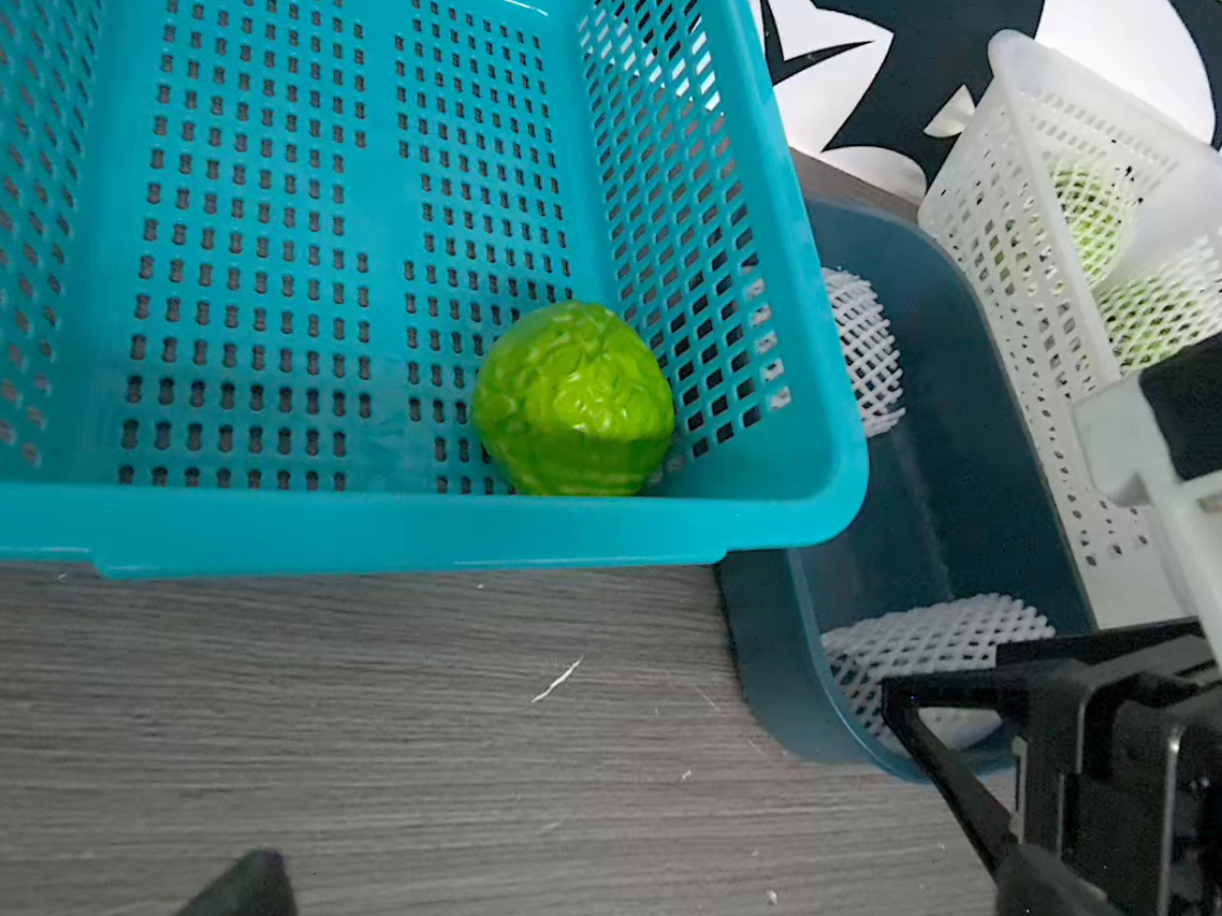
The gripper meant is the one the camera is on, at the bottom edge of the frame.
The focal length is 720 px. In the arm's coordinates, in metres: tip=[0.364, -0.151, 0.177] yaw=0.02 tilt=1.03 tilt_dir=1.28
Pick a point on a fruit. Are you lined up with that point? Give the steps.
Fruit: at (570, 390)
Going straight down, the gripper lands at: (397, 895)
Error right in the picture: about 0.023 m
Error up in the picture: about 0.138 m
Picture right, in the arm's axes = (cos(yaw), sin(yaw)) = (cos(0.02), sin(0.02)) = (1.000, 0.020)
Picture up, in the arm's axes = (-sin(yaw), cos(yaw)) = (-0.020, 1.000)
Move = error right * picture right + error up * picture up = 0.023 * (1.000, 0.020) + 0.138 * (-0.020, 1.000) = (0.020, 0.138) m
Target = tip + move = (0.364, -0.151) + (0.020, 0.138) = (0.384, -0.013) m
Distance to move = sqrt(0.020^2 + 0.138^2) = 0.139 m
Lined up (within 0.02 m)? 0.139 >= 0.02, so no
